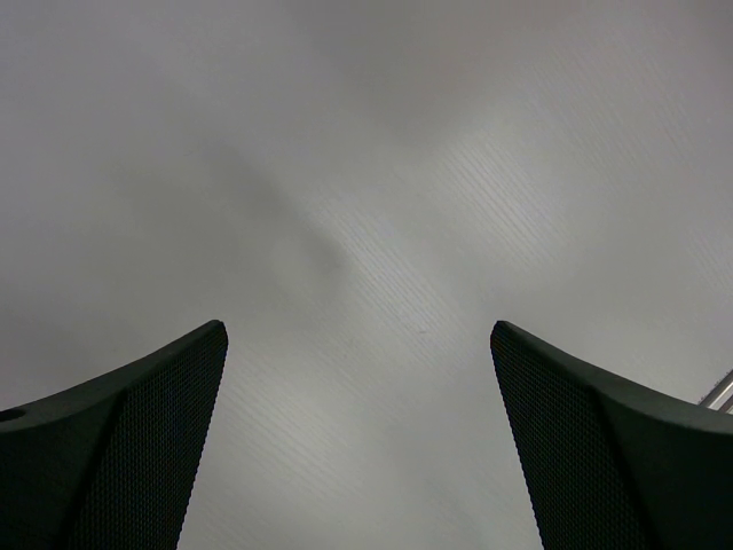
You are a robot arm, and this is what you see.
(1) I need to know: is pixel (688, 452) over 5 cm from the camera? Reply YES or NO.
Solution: YES
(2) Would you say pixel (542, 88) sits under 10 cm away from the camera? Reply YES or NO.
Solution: NO
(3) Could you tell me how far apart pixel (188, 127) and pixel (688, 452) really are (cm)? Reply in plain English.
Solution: Pixel (688, 452) lies at a distance from pixel (188, 127) of about 28.9 cm.
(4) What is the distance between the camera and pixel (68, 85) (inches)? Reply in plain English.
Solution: The distance between the lens and pixel (68, 85) is 10.3 in.
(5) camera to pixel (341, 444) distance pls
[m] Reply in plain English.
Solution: Pixel (341, 444) appears at a camera distance of 0.319 m.
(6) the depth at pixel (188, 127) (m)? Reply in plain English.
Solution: The range from the camera to pixel (188, 127) is 0.276 m.
